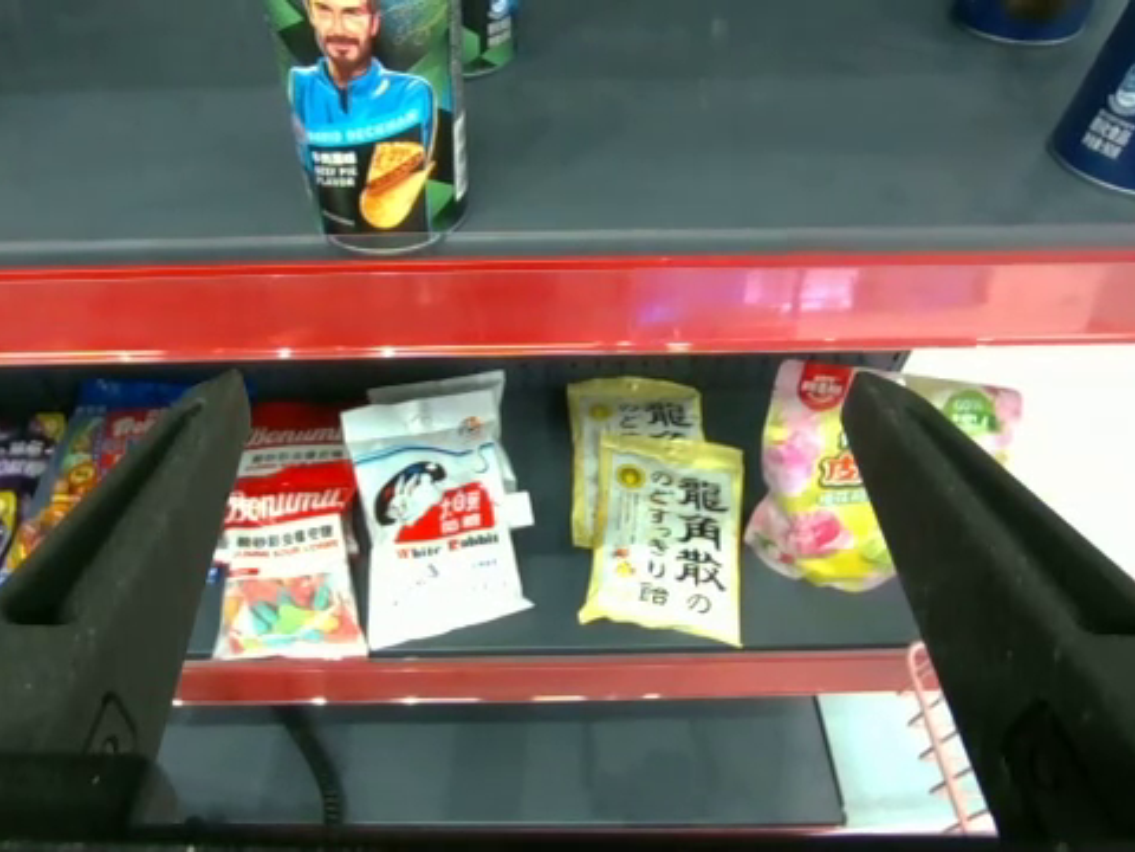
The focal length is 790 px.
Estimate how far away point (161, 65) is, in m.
0.433
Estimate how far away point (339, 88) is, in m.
0.260
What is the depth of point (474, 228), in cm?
31.8
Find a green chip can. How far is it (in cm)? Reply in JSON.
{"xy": [372, 62], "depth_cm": 25.3}
